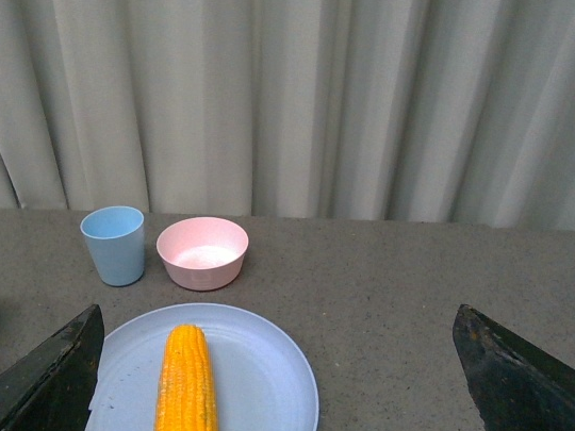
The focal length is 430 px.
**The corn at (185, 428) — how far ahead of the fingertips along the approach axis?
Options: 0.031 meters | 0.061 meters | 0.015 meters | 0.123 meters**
0.123 meters

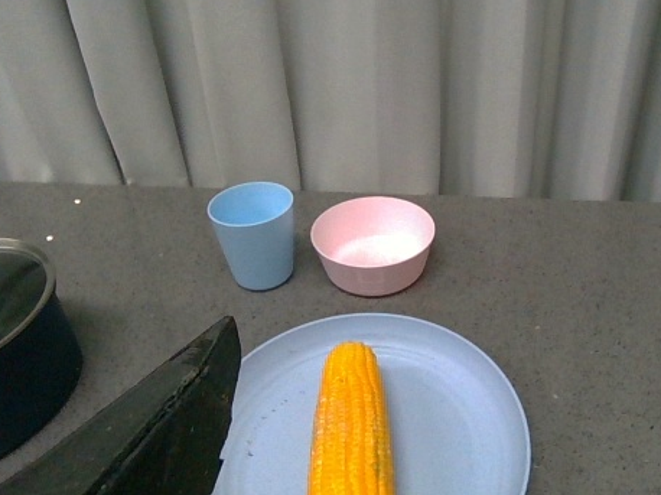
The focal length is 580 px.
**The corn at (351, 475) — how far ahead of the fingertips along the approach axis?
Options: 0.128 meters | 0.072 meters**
0.128 meters

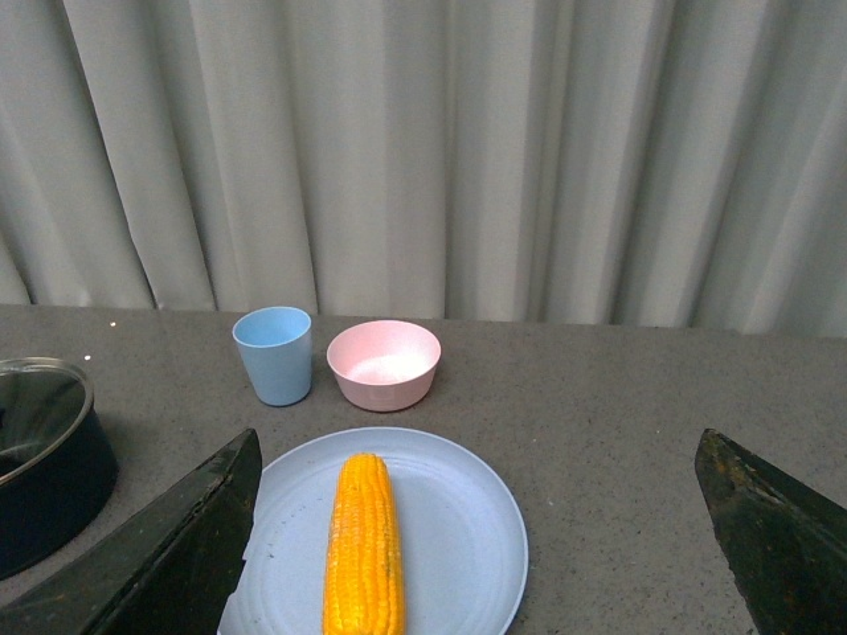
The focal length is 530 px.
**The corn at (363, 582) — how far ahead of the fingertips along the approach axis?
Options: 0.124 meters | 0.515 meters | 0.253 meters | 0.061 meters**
0.124 meters

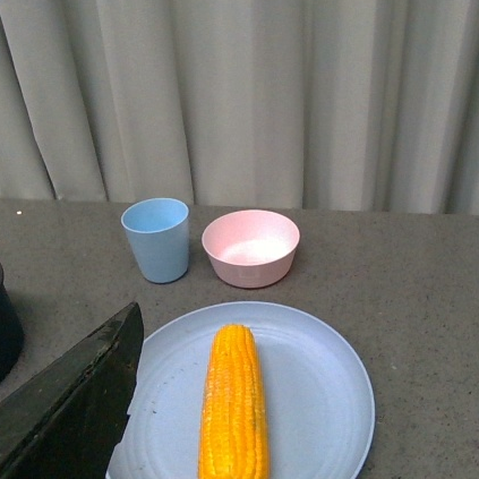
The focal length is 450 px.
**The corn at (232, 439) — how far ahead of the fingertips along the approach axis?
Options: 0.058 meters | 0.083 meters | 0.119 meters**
0.119 meters

